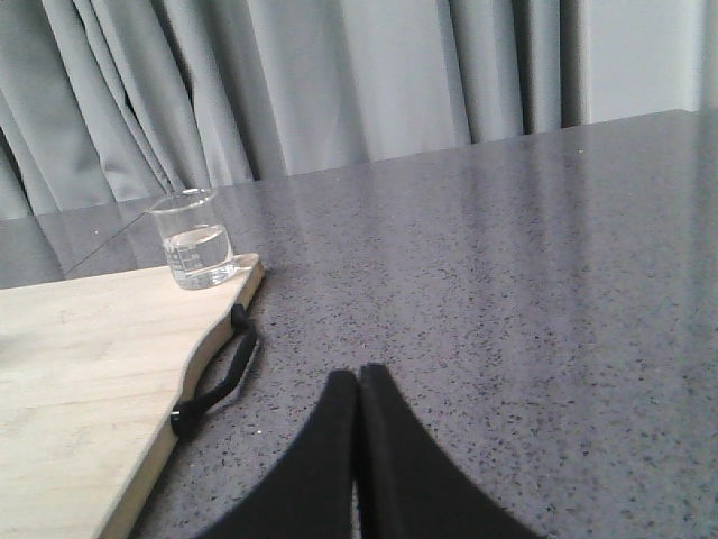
Of the surface at (12, 23) and the black strap handle at (239, 363), the camera is closer to the black strap handle at (239, 363).
The camera sees the surface at (420, 26) at a depth of 66.5 centimetres.
The distance between the lens and the surface at (368, 410) is 9.4 centimetres.
